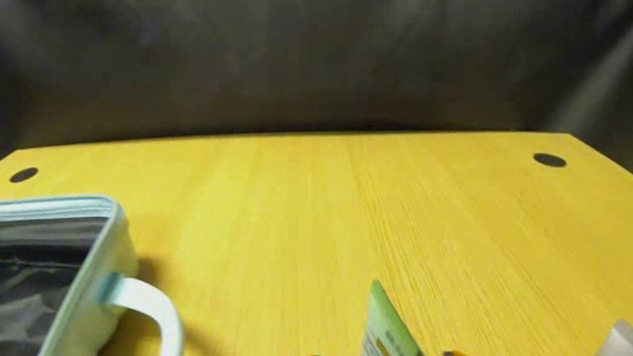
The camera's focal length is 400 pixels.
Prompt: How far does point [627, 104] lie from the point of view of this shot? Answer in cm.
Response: around 58.6 cm

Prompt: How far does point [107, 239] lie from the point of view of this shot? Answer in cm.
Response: around 25.6 cm

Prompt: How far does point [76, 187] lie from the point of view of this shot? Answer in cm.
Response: around 48.5 cm

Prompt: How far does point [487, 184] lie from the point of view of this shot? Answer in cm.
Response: around 46.4 cm

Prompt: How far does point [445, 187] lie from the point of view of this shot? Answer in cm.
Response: around 45.6 cm

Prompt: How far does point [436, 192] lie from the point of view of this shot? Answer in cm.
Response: around 44.7 cm

